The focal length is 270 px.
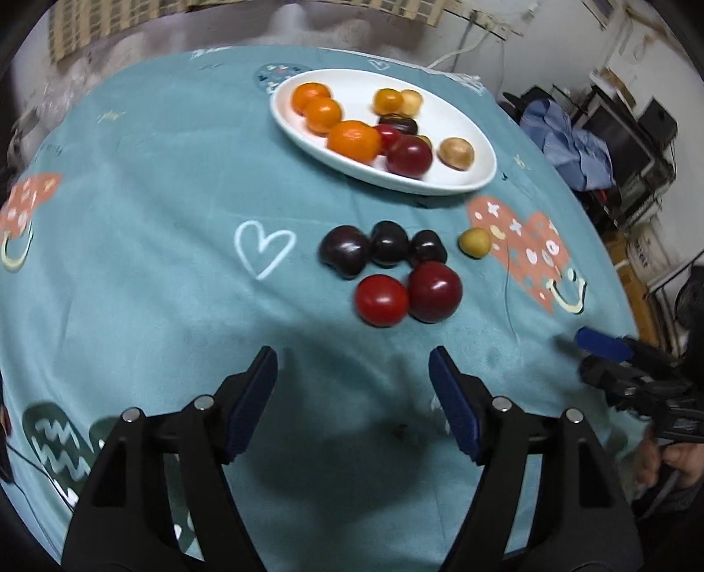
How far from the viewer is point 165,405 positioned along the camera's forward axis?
11.2 cm

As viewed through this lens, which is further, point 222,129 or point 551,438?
point 222,129

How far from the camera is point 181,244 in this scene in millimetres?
156

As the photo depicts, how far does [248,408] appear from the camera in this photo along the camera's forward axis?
0.078 metres

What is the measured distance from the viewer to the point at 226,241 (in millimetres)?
169

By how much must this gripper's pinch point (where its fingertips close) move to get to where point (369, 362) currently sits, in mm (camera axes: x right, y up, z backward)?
(10, -13, -21)

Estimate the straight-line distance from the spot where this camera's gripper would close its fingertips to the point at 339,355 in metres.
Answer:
0.022

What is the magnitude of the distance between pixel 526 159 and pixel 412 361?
389 mm

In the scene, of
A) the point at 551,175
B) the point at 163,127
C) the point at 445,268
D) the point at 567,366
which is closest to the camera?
the point at 445,268

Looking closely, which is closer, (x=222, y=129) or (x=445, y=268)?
(x=445, y=268)

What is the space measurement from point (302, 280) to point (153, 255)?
10.7 centimetres

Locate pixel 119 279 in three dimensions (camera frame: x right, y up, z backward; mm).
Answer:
(-158, 0, -133)

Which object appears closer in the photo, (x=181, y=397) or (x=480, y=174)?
(x=181, y=397)

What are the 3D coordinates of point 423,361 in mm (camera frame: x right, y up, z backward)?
(45, -51, -159)

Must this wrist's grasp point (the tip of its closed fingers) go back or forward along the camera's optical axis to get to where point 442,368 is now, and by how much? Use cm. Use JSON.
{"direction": "back", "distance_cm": 3.3}

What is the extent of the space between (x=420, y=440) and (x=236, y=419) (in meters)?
0.114

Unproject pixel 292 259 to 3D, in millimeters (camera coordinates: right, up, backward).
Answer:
(-39, 13, -174)

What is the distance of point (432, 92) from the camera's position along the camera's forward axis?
377 mm

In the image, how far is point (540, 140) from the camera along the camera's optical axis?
2.412 feet

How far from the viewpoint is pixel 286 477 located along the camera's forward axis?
11.1cm

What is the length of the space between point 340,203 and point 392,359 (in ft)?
0.401

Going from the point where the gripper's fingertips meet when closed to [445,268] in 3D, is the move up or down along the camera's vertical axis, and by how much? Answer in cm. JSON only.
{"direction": "up", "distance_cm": 4.2}

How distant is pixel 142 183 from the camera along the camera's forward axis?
0.552 ft

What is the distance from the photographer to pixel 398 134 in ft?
0.732

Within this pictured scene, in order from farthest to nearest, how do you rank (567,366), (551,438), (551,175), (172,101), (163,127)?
1. (551,175)
2. (172,101)
3. (163,127)
4. (567,366)
5. (551,438)

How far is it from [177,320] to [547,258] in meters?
0.335

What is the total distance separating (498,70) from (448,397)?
137.6 centimetres
